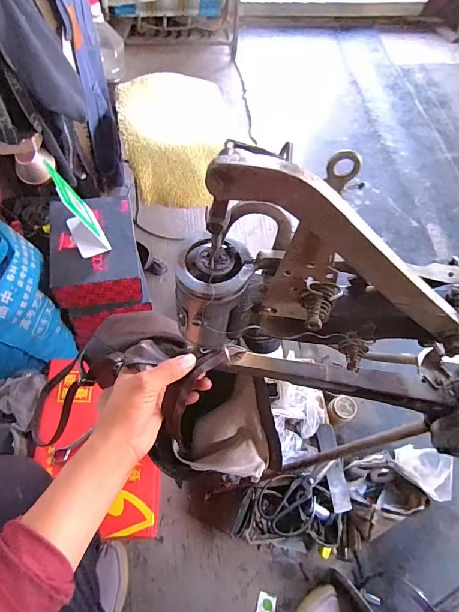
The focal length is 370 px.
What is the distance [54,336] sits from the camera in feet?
2.16

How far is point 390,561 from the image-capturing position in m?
0.68

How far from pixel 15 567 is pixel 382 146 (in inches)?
52.62

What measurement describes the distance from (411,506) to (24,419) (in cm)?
70.6

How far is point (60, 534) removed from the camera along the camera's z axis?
294 millimetres

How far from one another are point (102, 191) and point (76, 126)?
0.532ft

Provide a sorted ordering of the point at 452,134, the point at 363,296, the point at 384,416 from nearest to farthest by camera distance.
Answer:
1. the point at 363,296
2. the point at 384,416
3. the point at 452,134

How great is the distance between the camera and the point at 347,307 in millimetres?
304

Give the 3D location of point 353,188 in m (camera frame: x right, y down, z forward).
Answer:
(0.331, -0.314, 1.098)

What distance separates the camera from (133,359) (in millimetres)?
376

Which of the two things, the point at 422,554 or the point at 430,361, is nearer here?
the point at 430,361

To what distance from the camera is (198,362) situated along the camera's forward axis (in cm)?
39.3

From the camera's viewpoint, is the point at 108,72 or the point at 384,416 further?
the point at 108,72

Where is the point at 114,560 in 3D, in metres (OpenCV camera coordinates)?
(-0.190, 0.420, 0.567)

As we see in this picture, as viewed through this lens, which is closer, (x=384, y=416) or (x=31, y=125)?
(x=31, y=125)

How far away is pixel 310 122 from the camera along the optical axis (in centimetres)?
125.4

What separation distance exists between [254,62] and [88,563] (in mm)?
1485

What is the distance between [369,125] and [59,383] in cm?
119.7

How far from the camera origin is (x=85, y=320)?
694 mm

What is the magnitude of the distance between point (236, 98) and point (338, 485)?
44.17 inches

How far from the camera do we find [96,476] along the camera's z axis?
0.32 metres

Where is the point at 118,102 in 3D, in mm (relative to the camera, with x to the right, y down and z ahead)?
(-242, -429, 815)

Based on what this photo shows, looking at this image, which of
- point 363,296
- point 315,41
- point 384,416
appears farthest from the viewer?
point 315,41
